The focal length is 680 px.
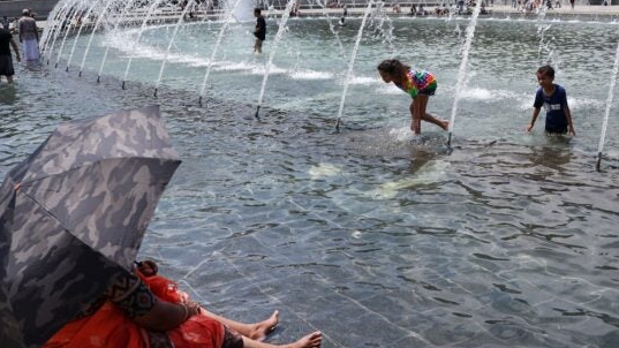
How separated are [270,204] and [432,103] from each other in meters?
6.75

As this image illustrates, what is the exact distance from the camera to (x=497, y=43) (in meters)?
24.7

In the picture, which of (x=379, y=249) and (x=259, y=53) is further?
(x=259, y=53)

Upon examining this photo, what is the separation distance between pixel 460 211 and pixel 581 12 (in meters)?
37.3

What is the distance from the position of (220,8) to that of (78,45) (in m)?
26.9

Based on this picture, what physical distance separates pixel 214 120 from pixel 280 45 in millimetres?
14685

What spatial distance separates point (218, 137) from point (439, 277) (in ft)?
19.6

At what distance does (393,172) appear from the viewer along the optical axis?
27.6ft

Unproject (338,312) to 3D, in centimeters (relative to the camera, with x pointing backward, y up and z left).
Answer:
(-508, -103, -22)

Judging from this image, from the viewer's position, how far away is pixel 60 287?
302 cm

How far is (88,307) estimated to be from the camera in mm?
3306

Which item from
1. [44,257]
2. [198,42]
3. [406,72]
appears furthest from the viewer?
[198,42]

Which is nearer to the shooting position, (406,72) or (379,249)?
(379,249)

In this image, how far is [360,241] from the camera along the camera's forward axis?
6341 millimetres

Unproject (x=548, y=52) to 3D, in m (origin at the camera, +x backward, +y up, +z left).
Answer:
(-21.33, 3.92, -7.70)

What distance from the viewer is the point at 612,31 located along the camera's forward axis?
27296 millimetres

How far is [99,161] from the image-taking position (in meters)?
3.20

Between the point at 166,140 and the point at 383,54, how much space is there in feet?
64.1

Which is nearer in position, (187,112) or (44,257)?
(44,257)

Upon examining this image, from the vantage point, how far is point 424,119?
997 centimetres

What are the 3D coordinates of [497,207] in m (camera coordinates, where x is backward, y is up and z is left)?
(-7.02, -0.36, -1.97)

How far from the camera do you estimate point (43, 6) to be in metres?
48.1

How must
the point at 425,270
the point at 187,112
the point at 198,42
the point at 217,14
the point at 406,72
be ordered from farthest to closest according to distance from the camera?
the point at 217,14
the point at 198,42
the point at 187,112
the point at 406,72
the point at 425,270
